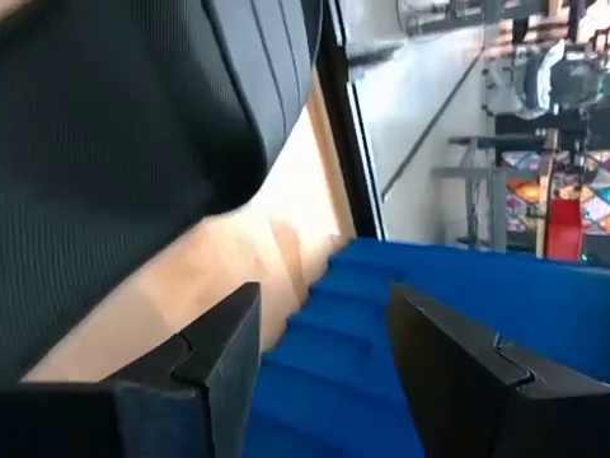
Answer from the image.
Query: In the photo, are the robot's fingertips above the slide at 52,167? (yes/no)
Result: no
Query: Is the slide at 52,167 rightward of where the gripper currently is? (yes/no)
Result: no
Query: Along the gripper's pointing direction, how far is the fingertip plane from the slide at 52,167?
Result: approximately 0.027 meters
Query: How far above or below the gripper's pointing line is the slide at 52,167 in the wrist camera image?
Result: up 0.031 meters
